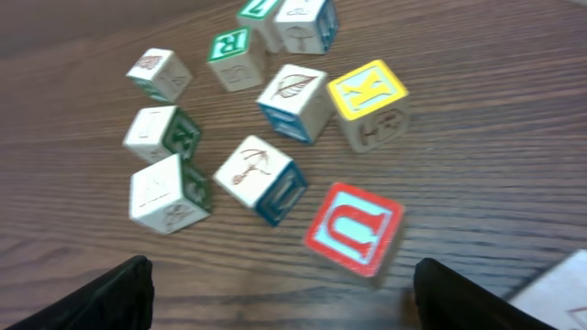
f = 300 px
Required end-effector translation to the cube at (260, 175)? Tell me briefly.
0.6 inches left, 0.3 inches up and 2.1 inches forward from the fingertips.
Is the red block at (353, 235) within a radius of 2 inches around the gripper fingertips? True or false?
True
left or right to line up w/ the pale block at (170, 203)? Tell me briefly.
Left, as far as I can tell.
How far does the blue block at (286, 191) sit to either side of the jaws? Tell me briefly.
Something like 0.1 inches left.
how far ahead of the gripper tips is the pale block at (170, 203) along its axis
Tell me briefly.
About 2.2 inches, forward only.
